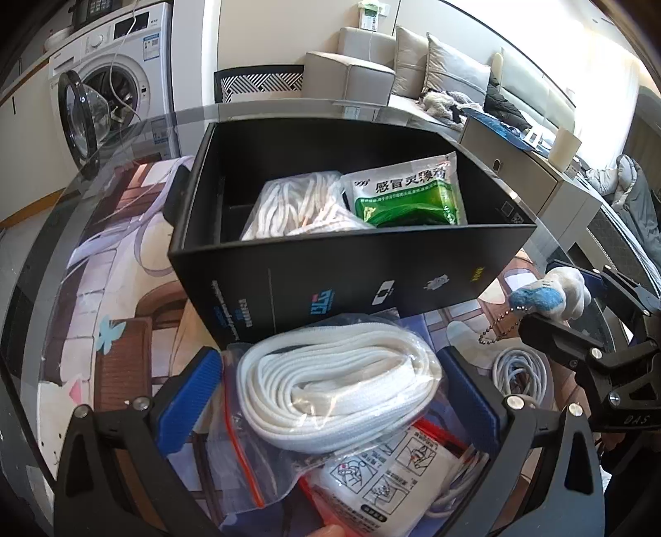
Can you tell how far point (174, 133) is from the camera?
Answer:
About 31.3 cm.
Of point (528, 198) and point (385, 445), which is a longer way from the camera?
Answer:
Point (528, 198).
Okay, point (480, 279) versus point (238, 257): which one's closer to the camera?
Answer:
Point (238, 257).
Is point (218, 418) in front of point (212, 110), as seen from the camera? Return a boolean.
Answer:
True
How far apart are point (385, 445) and point (174, 133) in real space, point to point?
Answer:
About 46.9 cm.
